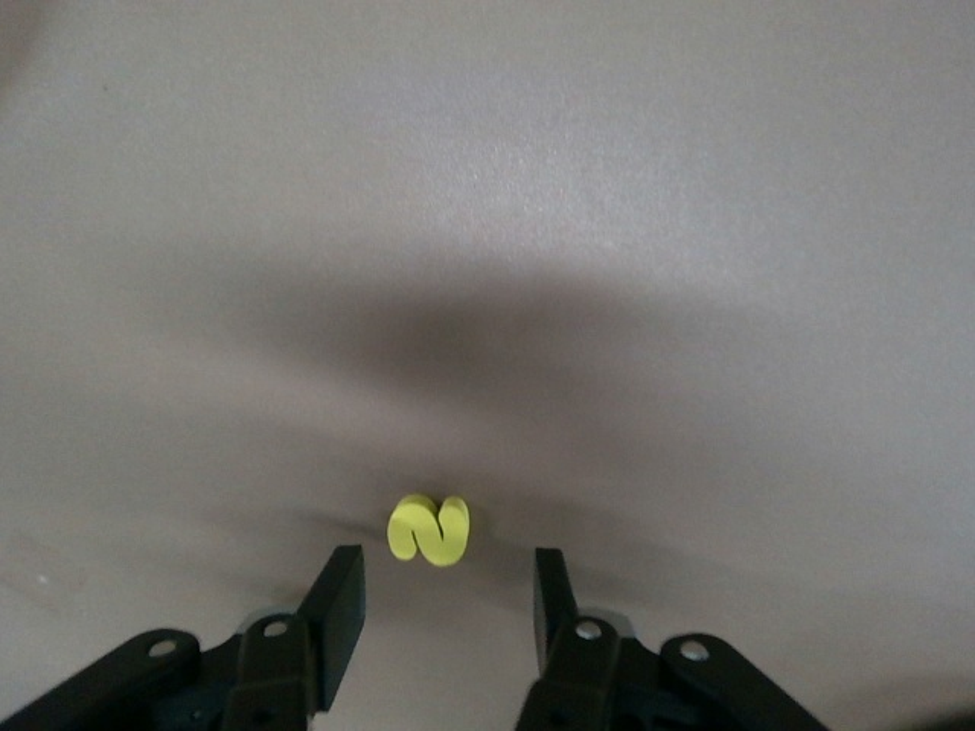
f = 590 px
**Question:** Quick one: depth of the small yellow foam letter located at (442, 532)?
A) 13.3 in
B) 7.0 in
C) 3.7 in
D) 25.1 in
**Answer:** B

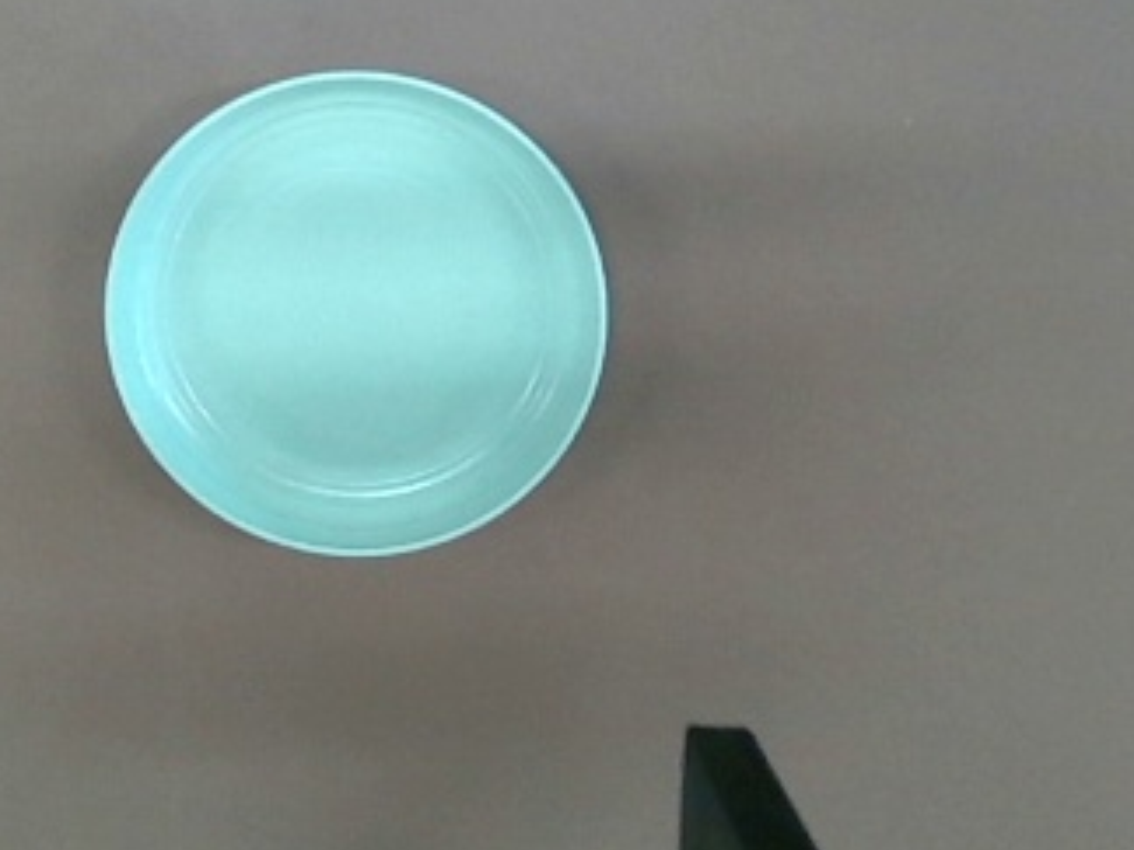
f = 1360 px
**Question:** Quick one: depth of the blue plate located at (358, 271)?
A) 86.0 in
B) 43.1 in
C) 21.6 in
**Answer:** C

